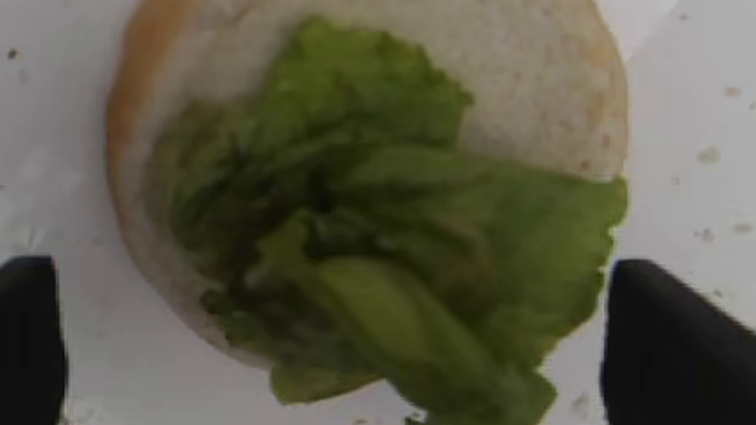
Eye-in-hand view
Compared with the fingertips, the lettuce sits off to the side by 0.5 centimeters to the right.
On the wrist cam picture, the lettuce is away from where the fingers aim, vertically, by 0.6 centimeters up.
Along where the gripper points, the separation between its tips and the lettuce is 0.9 centimeters.
